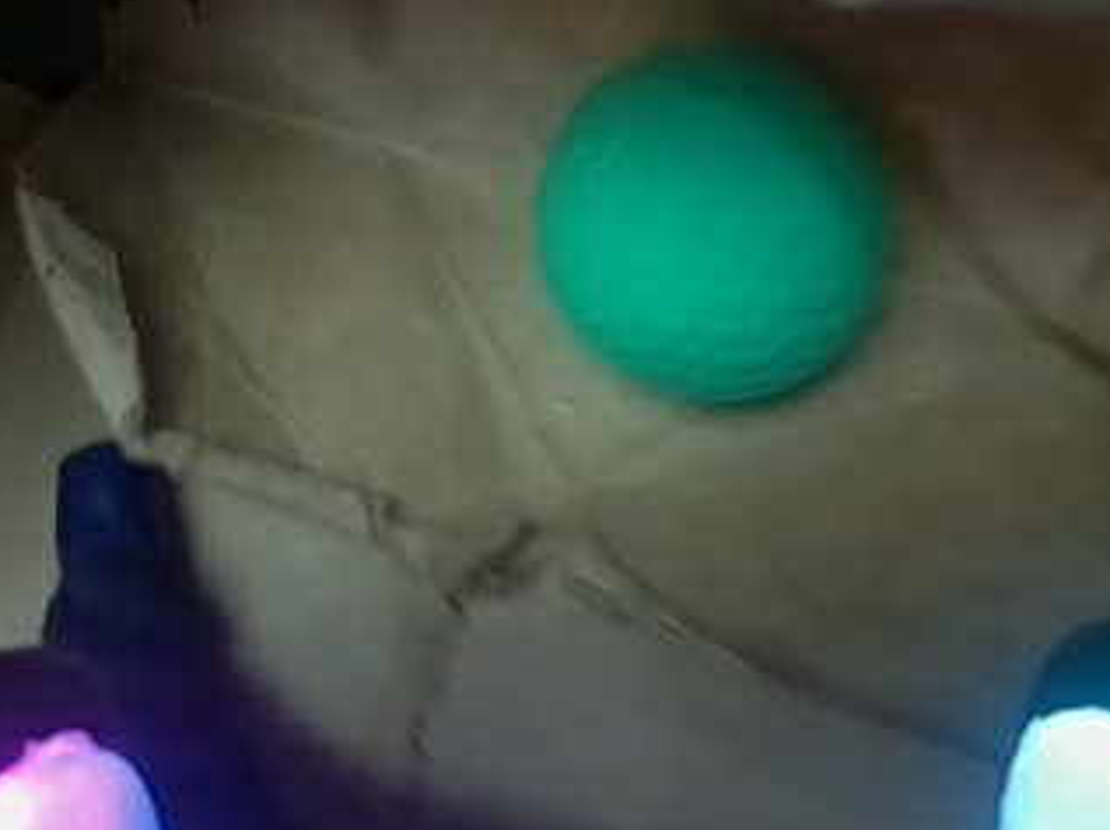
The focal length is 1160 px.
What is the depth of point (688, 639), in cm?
13.1
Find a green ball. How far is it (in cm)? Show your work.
Location: (716, 229)
Edges: (554, 143), (880, 306)
Apparent size = √((880 − 554)² + (306 − 143)²) = 364 px
Real size ≈ 4.0 cm
Depth = focal length × real size ÷ apparent size = 1160 × 4.0 ÷ 364 = 12.7 cm
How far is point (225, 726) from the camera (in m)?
0.126
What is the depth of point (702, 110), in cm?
12.3
